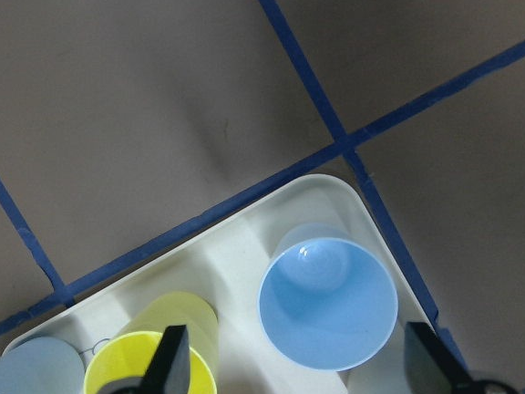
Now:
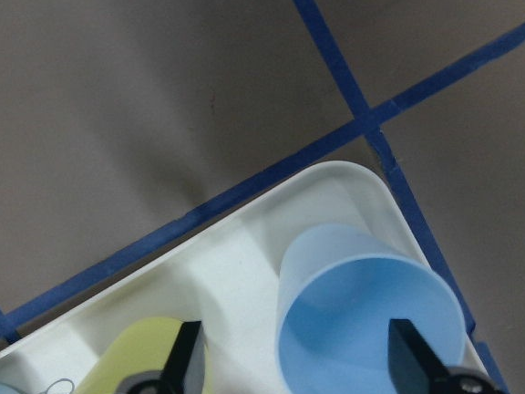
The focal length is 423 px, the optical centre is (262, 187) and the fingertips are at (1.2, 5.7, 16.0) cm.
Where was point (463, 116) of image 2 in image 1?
[422, 141]
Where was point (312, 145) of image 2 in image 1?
[300, 162]
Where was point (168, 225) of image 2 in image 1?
[190, 220]
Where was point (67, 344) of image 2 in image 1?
[110, 310]
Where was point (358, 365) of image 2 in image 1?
[331, 331]
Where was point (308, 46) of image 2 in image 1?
[298, 87]
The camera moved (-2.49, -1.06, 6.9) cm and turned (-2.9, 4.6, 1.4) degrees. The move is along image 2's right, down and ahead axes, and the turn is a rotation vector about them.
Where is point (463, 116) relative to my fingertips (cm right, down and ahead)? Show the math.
Same point in image 1: (422, 141)
Lens distortion: small
Without the rotation = (422, 141) rotated by (2.9, -4.6, -1.4) degrees = (384, 117)
Disparity in x = 384 - 463 = -79 px
Pixels from centre = 384 - 262 = 122 px
Depth = (focal length · move right - pixels from centre · move ahead) / disparity = (423 · (-2.49) - 122 · 6.9) / (-79) = (-1053.27 - 841.8) / (-79) = -1895.07 / (-79) = 24.0 cm
Right of the camera = (x - centre x) · depth / focal length = (463 - 262) · 24.0 / 423 = 11.4 cm
Down from the camera = (y - centre y) · depth / focal length = (116 - 187) · 24.0 / 423 = -4.0 cm
From the fingertips = (right, down, depth) - fingertips = (11.4, -4.0, 24.0) - (1.2, 5.7, 16.0) = (10.2, -9.7, 8.0) cm
Is that point where the fingertips would close? no
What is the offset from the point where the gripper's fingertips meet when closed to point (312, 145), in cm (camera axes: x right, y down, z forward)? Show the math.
Same point in image 1: (300, 162)
Lens distortion: small
Without the rotation = (300, 162) rotated by (2.9, -4.6, -1.4) degrees = (265, 140)
Disparity in x = 265 - 312 = -47 px
Pixels from centre = 265 - 262 = 3 px
Depth = (focal length · move right - pixels from centre · move ahead) / disparity = (423 · (-2.49) - 3 · 6.9) / (-47) = (-1053.27 - 20.7) / (-47) = -1073.97 / (-47) = 22.9 cm
Right of the camera = (x - centre x) · depth / focal length = (312 - 262) · 22.9 / 423 = 2.7 cm
Down from the camera = (y - centre y) · depth / focal length = (145 - 187) · 22.9 / 423 = -2.3 cm
From the fingertips = (right, down, depth) - fingertips = (2.7, -2.3, 22.9) - (1.2, 5.7, 16.0) = (1.5, -8.0, 6.9) cm
Is that point where the fingertips would close? no
